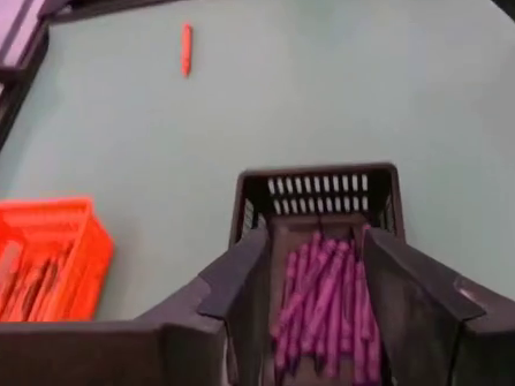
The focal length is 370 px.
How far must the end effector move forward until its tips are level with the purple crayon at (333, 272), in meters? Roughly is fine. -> 0.13
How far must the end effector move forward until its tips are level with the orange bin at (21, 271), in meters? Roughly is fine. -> 0.18
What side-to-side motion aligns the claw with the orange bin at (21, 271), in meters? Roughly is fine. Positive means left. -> +0.24
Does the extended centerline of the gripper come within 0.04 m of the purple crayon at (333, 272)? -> no
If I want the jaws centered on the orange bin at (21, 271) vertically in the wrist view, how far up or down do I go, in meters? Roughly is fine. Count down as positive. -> +0.13
